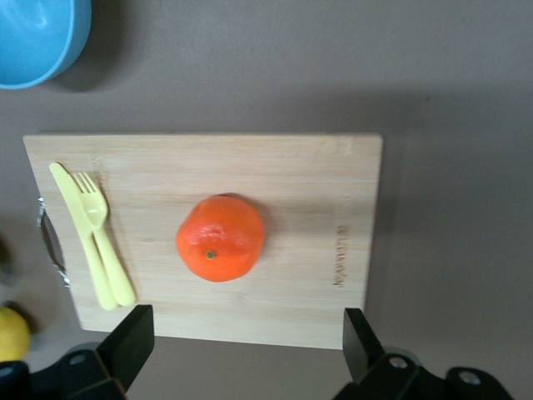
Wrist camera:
As viewed by the camera, the gripper fingers sit, relative to the wooden cutting board located at (310, 183), on the left.
If the orange located at (219, 239) were picked up and set down at the wooden cutting board located at (310, 183), it would have traveled across the image to the right.
Gripper direction (vertical, image) to get away from the orange located at (219, 239): down.
